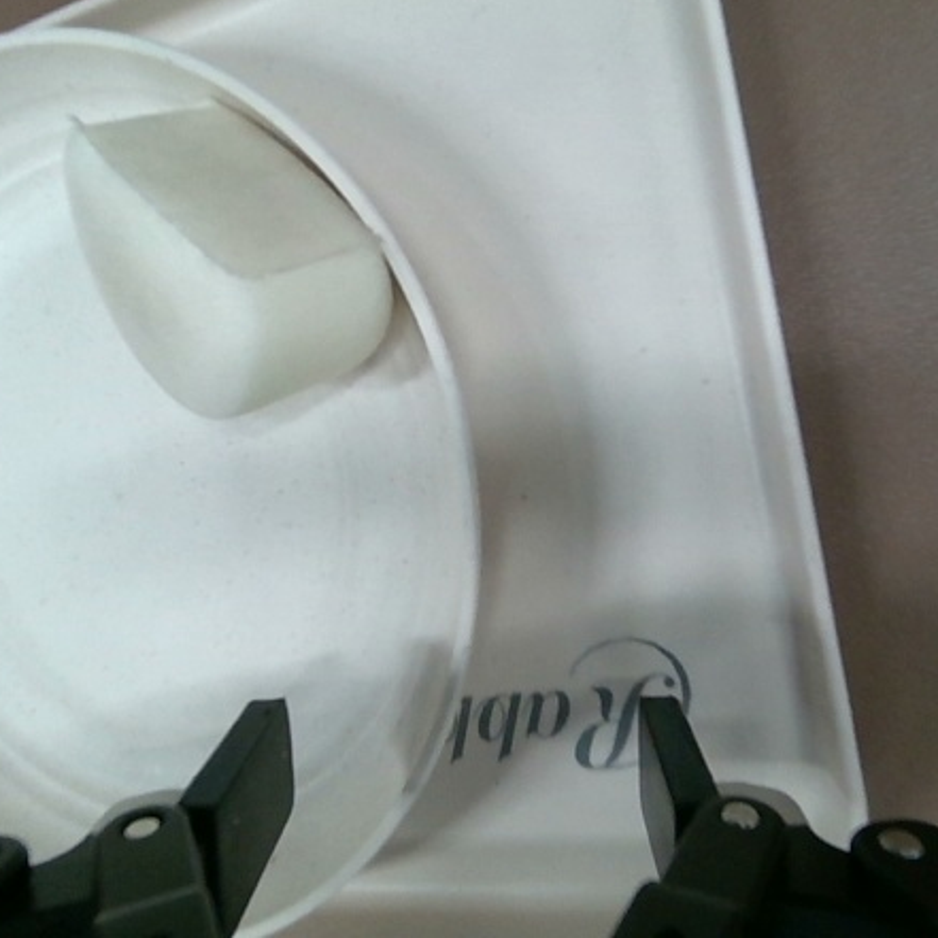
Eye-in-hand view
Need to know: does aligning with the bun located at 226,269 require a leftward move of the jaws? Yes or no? Yes
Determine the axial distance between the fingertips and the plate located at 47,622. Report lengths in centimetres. 5.5 centimetres
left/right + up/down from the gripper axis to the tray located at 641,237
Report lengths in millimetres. Right 35 millimetres, then up 97 millimetres
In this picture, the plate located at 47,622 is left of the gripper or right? Left
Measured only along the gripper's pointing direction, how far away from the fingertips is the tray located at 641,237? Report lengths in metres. 0.006 metres
